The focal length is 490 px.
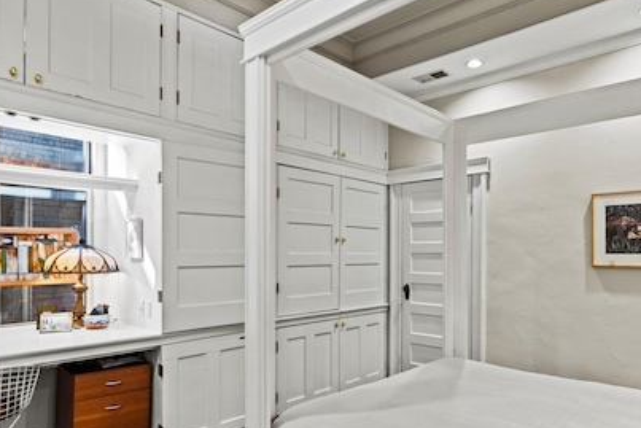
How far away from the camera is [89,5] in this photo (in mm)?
2857

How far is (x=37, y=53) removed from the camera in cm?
267

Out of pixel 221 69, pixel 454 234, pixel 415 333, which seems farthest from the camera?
pixel 415 333

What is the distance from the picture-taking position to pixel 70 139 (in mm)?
3458

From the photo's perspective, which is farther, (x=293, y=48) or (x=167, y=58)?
(x=167, y=58)

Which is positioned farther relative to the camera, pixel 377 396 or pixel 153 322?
pixel 153 322

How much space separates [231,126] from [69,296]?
5.25 feet

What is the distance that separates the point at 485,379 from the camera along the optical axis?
2330mm

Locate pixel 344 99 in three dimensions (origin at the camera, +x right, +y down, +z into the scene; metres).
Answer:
(0.11, -0.50, 2.19)

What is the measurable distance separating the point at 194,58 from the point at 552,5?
2296mm

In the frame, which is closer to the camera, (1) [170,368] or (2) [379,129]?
(1) [170,368]

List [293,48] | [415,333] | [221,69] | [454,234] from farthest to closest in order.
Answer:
[415,333] → [221,69] → [454,234] → [293,48]

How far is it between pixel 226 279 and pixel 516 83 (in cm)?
254

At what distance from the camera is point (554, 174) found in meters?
3.33

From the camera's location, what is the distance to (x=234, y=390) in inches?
133

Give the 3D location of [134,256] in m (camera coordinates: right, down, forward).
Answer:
(-1.20, 0.29, 3.27)

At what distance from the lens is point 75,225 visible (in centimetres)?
351

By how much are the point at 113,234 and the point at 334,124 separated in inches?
72.9

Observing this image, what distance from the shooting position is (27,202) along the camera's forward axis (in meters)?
3.31

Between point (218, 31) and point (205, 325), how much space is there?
1968mm

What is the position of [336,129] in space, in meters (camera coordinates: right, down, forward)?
(0.14, -0.68, 4.03)

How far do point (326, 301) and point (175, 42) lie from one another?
2.13 meters

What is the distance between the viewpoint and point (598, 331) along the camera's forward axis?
120 inches
